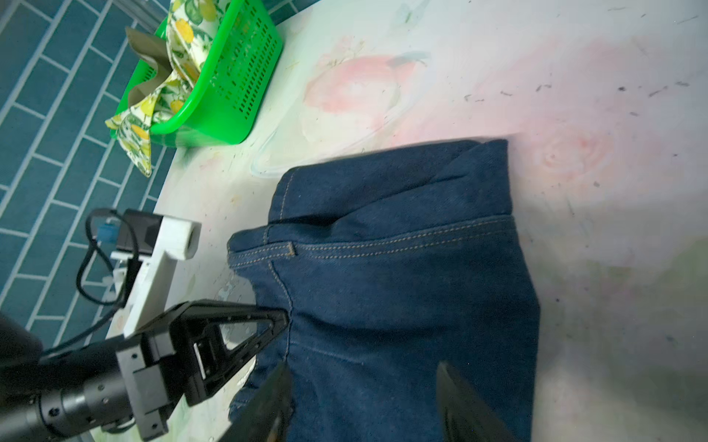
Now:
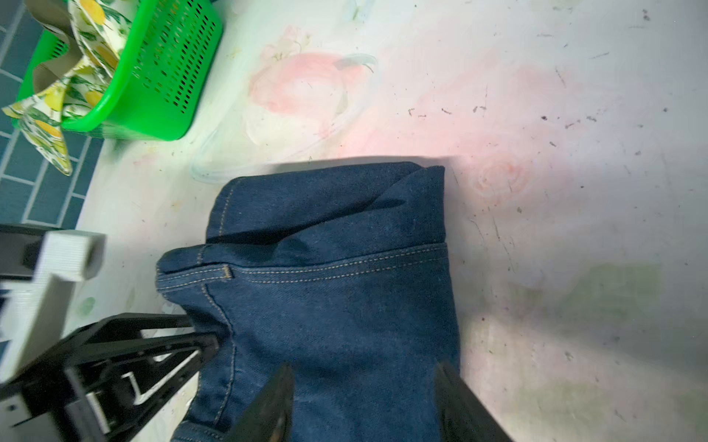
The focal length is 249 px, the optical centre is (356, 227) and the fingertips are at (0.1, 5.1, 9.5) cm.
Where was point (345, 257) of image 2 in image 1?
[407, 231]
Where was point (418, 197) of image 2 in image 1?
[482, 168]
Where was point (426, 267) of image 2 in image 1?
[494, 239]
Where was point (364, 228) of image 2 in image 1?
[426, 201]
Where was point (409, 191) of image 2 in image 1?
[473, 163]
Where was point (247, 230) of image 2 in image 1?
[305, 213]
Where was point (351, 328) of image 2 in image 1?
[412, 301]
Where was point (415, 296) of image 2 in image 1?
[483, 267]
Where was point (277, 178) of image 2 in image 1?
[334, 163]
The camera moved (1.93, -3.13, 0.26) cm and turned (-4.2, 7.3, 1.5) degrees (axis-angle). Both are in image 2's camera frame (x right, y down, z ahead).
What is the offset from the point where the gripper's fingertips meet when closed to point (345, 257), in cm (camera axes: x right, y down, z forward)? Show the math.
Match in image 1: (407, 231)
Lens distortion: small
Corrected for the turn = (407, 231) rotated by (4.2, -7.3, -1.5) degrees = (375, 212)
Disparity in y = 212 − 257 = -45 px
Pixels from centre = 212 − 227 = -15 px
Depth = (focal length × move down − pixels from centre × move ahead) / disparity = (249 × (-3.13) − (-15) × 0.26) / (-45) = (-779.37 − (-3.9)) / (-45) = -775.47 / (-45) = 17.2 cm
Right of the camera ≈ -0.8 cm
Down from the camera ≈ 1.9 cm
From the fingertips = (right, down, depth) − fingertips = (-0.8, 1.9, 17.2) − (0.1, 5.1, 9.5) = (-0.9, -3.2, 7.7) cm
Would closing now pinch that exact spot? no
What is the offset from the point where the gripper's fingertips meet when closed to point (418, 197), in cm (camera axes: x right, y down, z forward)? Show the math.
Match in image 1: (482, 168)
Lens distortion: small
Corrected for the turn = (482, 168) rotated by (4.2, -7.3, -1.5) degrees = (445, 149)
Disparity in y = 149 − 197 = -48 px
Pixels from centre = 149 − 227 = -78 px
Depth = (focal length × move down − pixels from centre × move ahead) / disparity = (249 × (-3.13) − (-78) × 0.26) / (-48) = (-779.37 − (-20.28)) / (-48) = -759.09 / (-48) = 15.8 cm
Right of the camera = (x − centre x) × depth / focal length = (418 − 356) × 15.8 / 249 = 3.9 cm
Down from the camera = (y − centre y) × depth / focal length = (197 − 227) × 15.8 / 249 = -1.9 cm
From the fingertips = (right, down, depth) − fingertips = (3.9, -1.9, 15.8) − (0.1, 5.1, 9.5) = (3.8, -7.0, 6.3) cm
Would closing now pinch that exact spot? no
